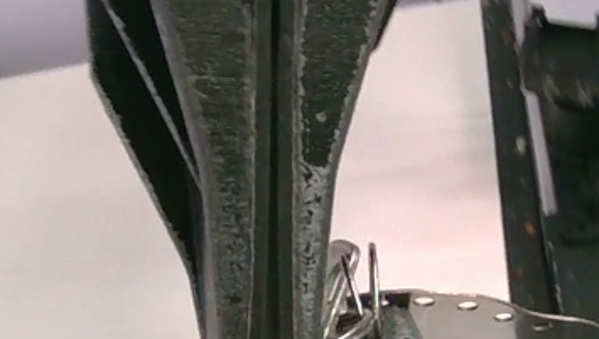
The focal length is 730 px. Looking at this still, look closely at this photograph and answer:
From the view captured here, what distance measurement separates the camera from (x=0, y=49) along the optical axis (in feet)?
3.23

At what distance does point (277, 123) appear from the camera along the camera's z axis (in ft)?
0.33

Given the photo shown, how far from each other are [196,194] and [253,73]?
3.9cm

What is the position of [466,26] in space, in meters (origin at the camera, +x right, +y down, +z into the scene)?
(0.175, -0.148, 0.753)

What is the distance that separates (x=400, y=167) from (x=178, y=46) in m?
0.56

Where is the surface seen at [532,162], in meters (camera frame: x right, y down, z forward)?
(0.200, -0.006, 0.607)

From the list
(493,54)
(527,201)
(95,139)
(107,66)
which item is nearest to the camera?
(107,66)

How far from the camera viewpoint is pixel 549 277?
20.74 inches

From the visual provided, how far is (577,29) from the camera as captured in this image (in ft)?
1.55

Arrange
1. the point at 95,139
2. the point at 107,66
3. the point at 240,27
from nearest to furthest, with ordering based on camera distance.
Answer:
the point at 240,27
the point at 107,66
the point at 95,139

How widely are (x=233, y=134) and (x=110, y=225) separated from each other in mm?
635

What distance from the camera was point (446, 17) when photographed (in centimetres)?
77.3

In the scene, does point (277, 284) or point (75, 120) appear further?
point (75, 120)

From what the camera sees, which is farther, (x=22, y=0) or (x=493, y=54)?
(x=22, y=0)

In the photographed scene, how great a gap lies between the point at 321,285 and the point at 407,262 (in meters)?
0.48

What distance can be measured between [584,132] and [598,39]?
0.319ft

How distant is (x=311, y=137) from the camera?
0.10 m

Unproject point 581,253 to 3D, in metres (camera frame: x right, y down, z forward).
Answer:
(0.212, 0.063, 0.523)

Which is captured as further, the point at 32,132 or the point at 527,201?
the point at 32,132

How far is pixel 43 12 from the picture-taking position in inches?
36.81

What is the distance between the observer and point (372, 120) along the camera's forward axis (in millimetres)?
698

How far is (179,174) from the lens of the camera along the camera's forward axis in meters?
0.14

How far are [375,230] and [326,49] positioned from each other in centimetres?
51.6
